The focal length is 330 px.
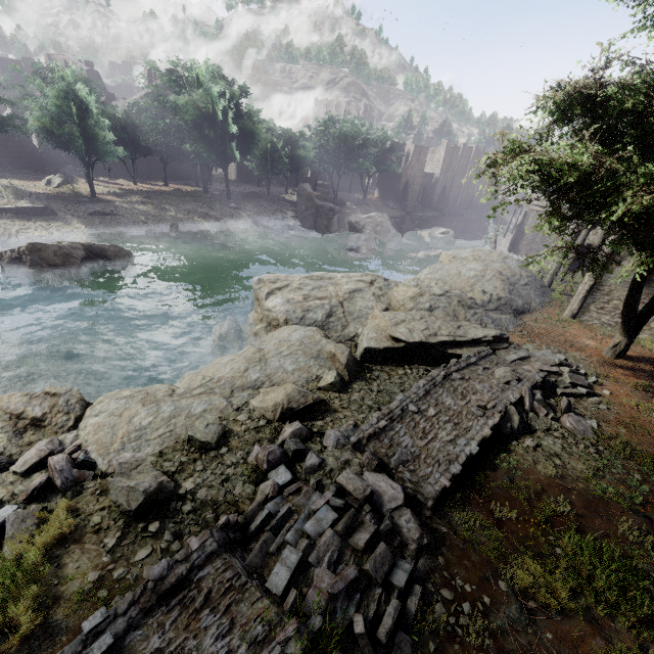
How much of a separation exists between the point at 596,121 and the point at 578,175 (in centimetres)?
280

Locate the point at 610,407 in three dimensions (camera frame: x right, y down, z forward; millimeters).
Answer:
(8591, 2430, 9906)

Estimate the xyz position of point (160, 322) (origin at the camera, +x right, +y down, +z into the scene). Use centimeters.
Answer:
(-829, -23, 1633)

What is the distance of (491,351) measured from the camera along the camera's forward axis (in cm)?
1130

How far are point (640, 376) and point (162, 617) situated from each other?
1581cm

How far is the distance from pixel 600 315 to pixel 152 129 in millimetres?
40013

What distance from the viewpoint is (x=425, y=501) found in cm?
612

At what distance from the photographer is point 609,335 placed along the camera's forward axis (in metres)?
15.9

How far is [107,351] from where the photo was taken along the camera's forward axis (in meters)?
13.3

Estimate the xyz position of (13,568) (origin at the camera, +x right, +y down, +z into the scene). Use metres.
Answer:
(-4.26, 3.29, 4.45)

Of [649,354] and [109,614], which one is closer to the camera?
[109,614]

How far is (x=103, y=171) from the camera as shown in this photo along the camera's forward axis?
3997 centimetres

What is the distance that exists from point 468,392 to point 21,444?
10.9m

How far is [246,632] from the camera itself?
153 inches

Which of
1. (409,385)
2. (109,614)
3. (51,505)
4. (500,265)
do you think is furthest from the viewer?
(500,265)

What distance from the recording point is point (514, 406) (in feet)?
29.1

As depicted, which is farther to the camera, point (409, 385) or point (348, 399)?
point (409, 385)

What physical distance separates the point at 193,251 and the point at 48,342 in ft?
46.7

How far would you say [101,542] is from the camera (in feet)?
17.1

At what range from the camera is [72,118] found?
82.5ft

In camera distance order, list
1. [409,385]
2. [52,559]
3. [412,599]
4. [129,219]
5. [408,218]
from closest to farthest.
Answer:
[412,599]
[52,559]
[409,385]
[129,219]
[408,218]

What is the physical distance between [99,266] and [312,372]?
640 inches

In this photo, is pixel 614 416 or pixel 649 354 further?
pixel 649 354
